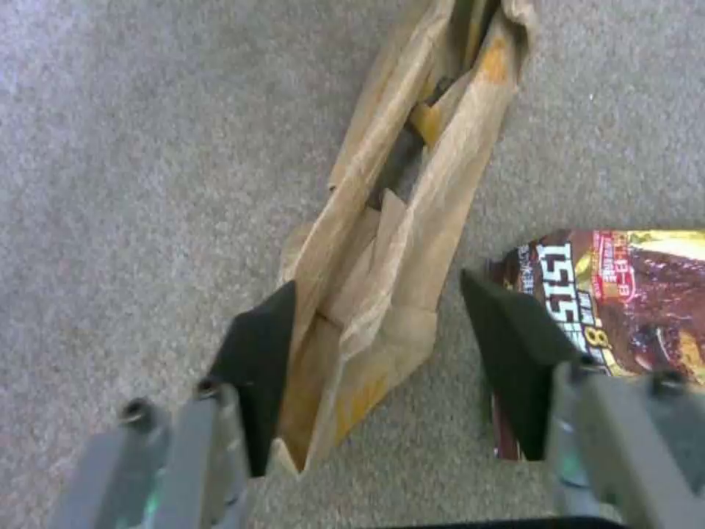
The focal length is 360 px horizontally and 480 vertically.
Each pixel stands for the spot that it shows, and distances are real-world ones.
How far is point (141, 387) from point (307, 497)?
0.090 m

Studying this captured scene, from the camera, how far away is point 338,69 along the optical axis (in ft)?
0.665

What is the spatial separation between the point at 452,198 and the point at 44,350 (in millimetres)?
207

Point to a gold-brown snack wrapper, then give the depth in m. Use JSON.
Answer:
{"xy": [632, 294], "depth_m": 0.160}

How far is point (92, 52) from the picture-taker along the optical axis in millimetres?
213

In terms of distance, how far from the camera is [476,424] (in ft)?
0.540

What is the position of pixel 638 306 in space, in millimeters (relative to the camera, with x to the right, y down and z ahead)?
(126, 16, 158)

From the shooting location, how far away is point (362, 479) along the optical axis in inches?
6.40

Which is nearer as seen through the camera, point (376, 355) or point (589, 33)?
point (376, 355)

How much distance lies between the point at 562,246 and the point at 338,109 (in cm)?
12.4

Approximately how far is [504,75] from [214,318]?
6.26 inches

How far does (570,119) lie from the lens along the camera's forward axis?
0.625 feet

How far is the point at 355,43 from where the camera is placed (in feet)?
0.675

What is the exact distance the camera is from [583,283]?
0.163m

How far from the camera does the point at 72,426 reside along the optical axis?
0.172 meters

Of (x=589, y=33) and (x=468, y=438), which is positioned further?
(x=589, y=33)

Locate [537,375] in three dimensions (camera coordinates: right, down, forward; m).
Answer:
(0.043, 0.020, 0.084)
